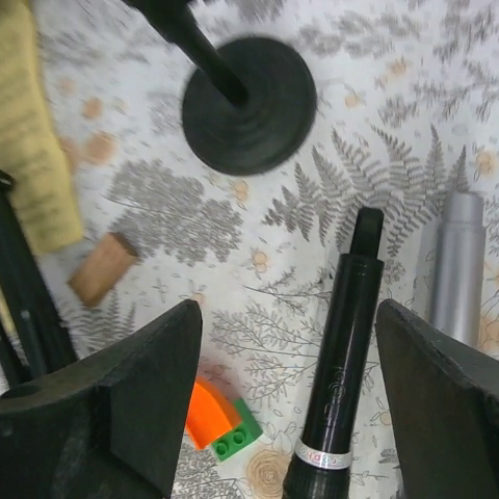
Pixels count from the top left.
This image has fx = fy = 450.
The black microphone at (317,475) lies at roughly 28.6 cm from the camera.
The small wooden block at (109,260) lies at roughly 36.8 cm from the camera.
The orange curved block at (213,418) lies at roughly 31.2 cm from the camera.
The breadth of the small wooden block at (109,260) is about 3.2 cm.
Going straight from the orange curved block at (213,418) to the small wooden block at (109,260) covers 15.5 cm.
